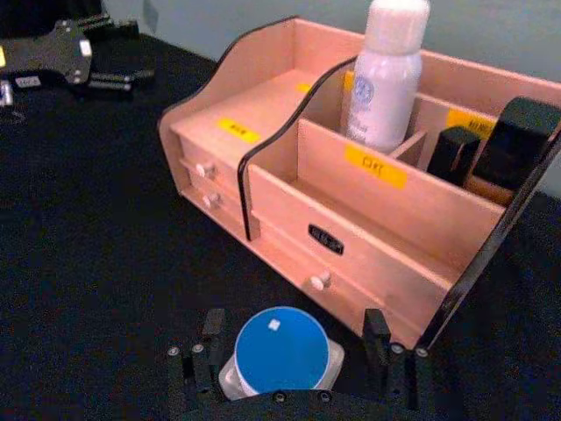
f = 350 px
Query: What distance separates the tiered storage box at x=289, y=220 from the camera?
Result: 10.1 inches
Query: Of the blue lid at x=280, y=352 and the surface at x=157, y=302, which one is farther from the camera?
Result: the surface at x=157, y=302
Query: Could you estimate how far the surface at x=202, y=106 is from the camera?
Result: 13.3 inches
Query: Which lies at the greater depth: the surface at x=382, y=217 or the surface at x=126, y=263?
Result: the surface at x=126, y=263
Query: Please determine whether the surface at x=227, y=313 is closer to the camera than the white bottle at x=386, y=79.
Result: no
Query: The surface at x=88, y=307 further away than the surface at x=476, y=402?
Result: yes
